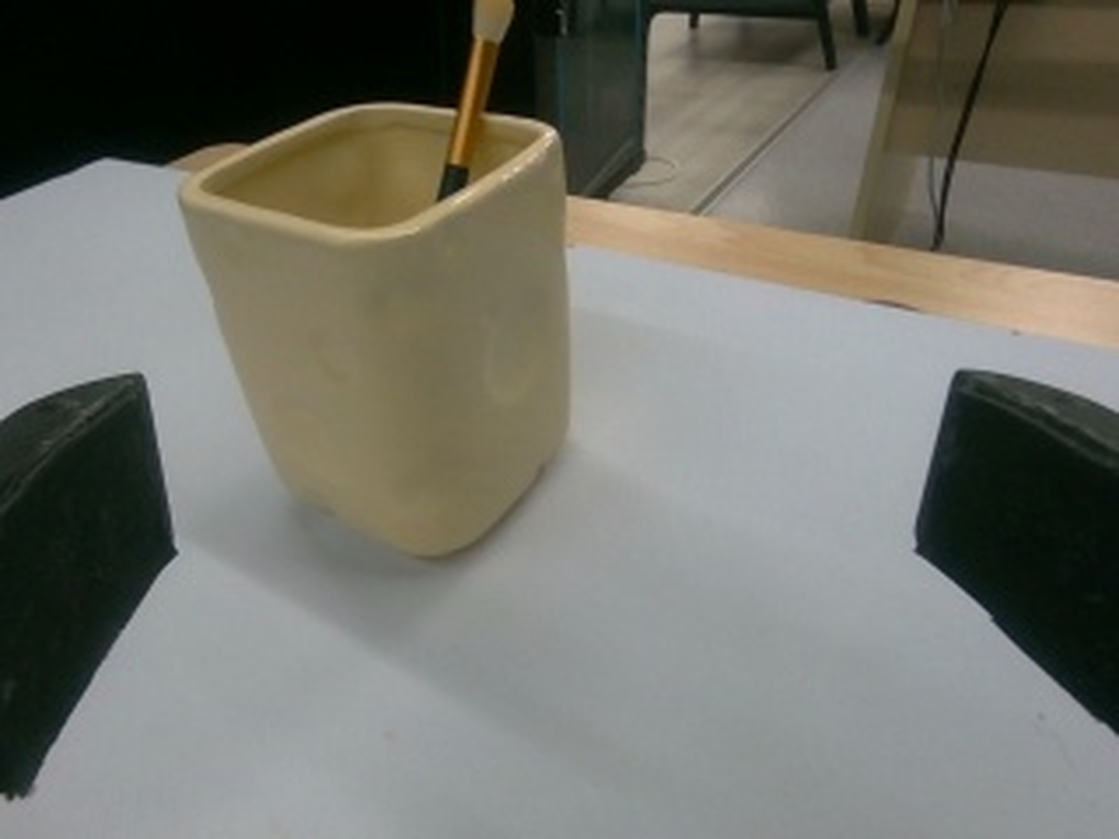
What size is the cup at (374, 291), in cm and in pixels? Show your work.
Real span: about 13.5 cm
Edges: (369, 110), (382, 540)
Apparent span = sqrt((382 - 369)^2 + (540 - 110)^2) = 430 px
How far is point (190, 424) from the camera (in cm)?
30.5
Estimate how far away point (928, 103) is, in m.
1.28
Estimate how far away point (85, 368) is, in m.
0.35
